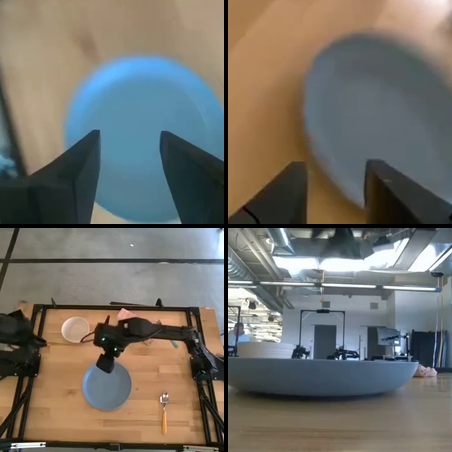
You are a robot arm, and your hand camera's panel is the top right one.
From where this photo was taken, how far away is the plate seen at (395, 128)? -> The distance from the camera to the plate seen at (395, 128) is 507 millimeters.
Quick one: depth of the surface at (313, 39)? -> The distance between the camera and the surface at (313, 39) comes out to 511 millimeters.
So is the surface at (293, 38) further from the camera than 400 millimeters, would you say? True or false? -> True.
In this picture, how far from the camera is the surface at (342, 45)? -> The distance from the camera to the surface at (342, 45) is 501 millimeters.
